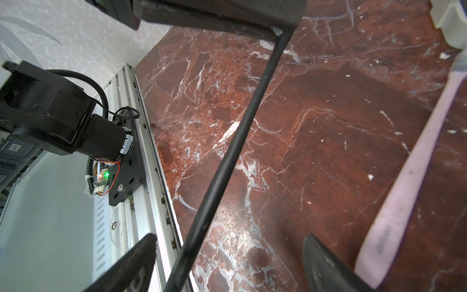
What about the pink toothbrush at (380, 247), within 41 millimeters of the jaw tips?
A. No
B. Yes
A. No
